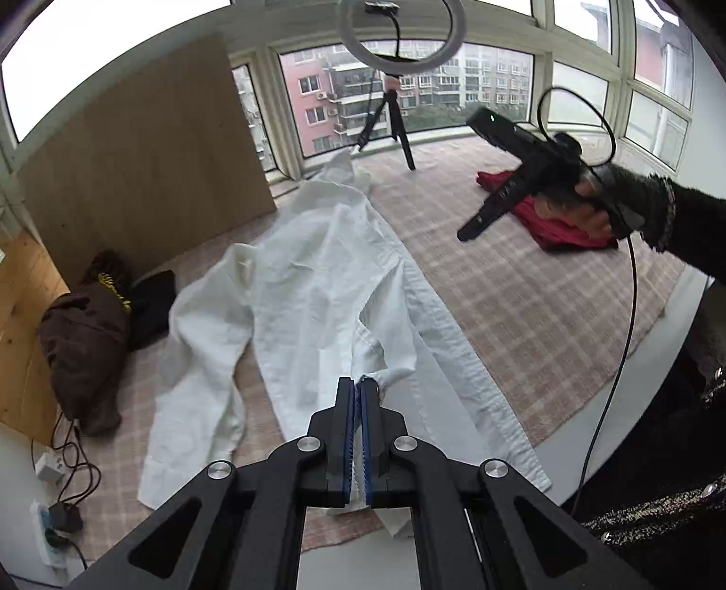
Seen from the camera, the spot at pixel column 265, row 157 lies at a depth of 642 mm.
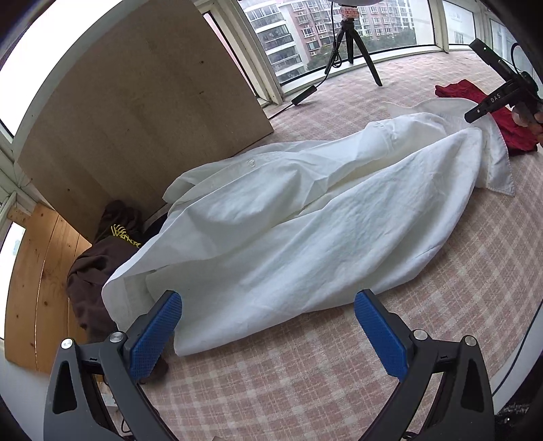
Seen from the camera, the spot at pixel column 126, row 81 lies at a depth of 256 mm.
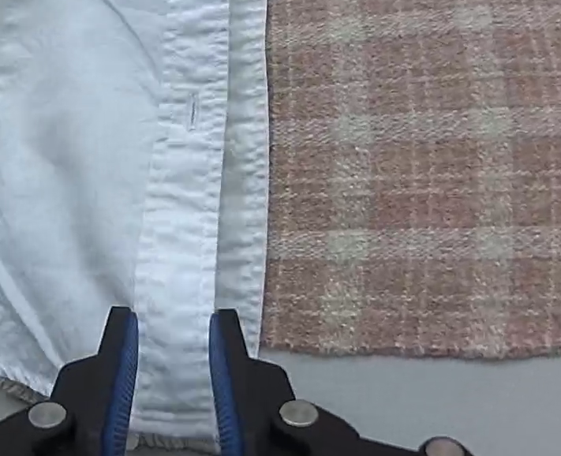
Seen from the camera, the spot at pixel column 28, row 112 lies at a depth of 167 mm.
